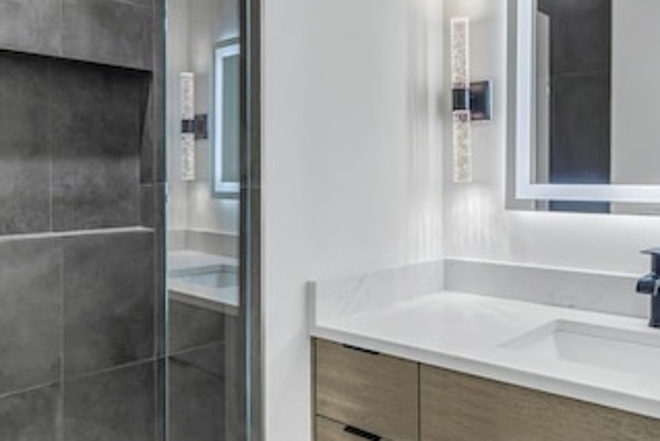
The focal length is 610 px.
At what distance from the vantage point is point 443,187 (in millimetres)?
2038

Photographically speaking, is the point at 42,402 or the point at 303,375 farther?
the point at 42,402

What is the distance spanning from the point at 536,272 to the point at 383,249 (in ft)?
1.52

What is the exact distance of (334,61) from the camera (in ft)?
5.50

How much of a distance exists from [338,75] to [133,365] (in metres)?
1.32

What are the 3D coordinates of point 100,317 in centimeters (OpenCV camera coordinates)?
(-78, 34, 221)

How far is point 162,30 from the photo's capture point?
1332 mm

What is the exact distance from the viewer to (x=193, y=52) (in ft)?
4.48

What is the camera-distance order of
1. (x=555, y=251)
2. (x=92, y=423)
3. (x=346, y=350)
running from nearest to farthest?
1. (x=346, y=350)
2. (x=555, y=251)
3. (x=92, y=423)

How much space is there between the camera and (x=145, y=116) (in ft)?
7.84

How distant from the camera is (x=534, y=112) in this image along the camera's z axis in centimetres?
183

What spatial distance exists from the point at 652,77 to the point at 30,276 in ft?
6.41

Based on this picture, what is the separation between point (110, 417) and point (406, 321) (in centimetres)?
124

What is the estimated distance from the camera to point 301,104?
158cm

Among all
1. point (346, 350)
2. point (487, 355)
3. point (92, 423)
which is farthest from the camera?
point (92, 423)

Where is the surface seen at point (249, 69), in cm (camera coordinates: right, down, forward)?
(-18, -36, 149)

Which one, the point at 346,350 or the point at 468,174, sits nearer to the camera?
the point at 346,350

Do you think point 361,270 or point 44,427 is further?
point 44,427

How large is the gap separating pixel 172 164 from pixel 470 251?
40.8 inches

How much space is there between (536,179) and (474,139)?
0.84 feet

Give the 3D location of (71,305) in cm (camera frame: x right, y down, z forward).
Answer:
(-85, 29, 213)

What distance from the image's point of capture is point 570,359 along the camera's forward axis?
1.56 meters

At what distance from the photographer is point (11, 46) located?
1.98m
